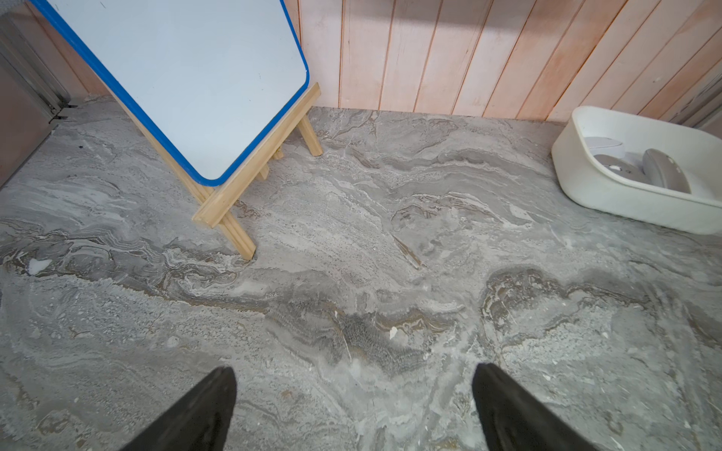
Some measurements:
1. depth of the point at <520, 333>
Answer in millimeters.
~266 mm.
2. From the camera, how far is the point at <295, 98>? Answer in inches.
~12.3 in.
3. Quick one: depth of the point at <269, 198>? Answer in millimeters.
~336 mm.
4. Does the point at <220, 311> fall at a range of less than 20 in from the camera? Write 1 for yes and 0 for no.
1
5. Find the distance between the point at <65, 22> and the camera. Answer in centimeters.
~14.6 cm.
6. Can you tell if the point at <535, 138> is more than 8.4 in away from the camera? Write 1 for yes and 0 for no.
1
